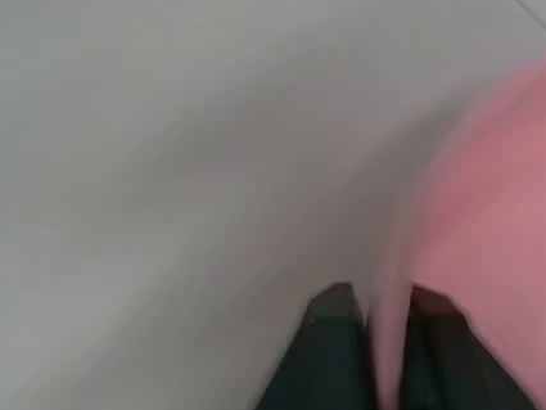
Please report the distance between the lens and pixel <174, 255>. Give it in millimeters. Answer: 127
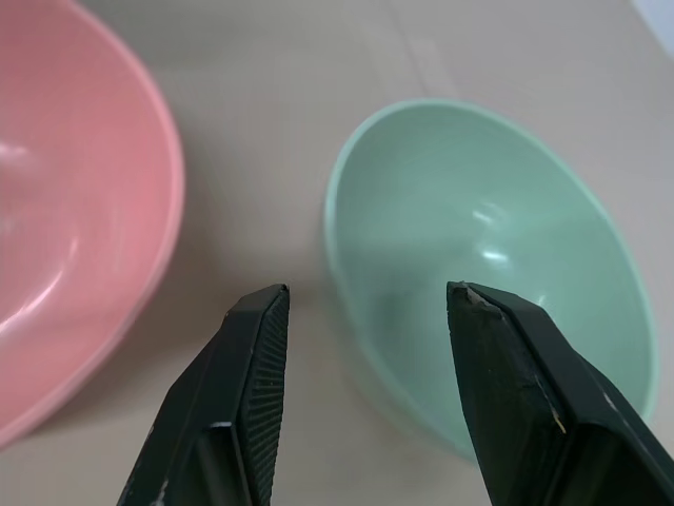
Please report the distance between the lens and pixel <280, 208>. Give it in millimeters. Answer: 177
